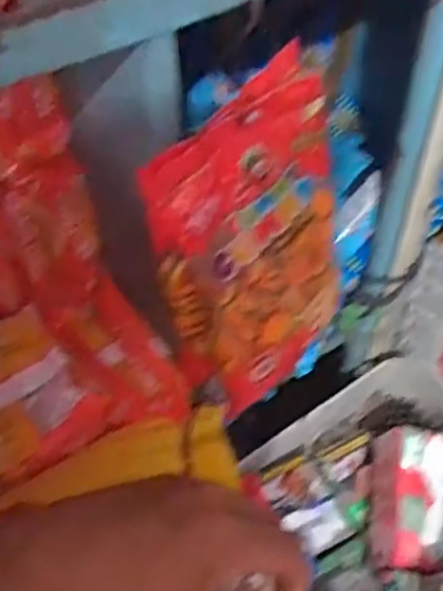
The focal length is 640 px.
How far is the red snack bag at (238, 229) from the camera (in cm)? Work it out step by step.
Edge pixels: (295, 41), (230, 414)
Real size ≈ 24.4 cm
Size in pixels = √((295 − 230)² + (414 − 41)²) = 379 px
Depth = focal length × real size / size in pixels = 640 × 24.4 / 379 = 41.2 cm
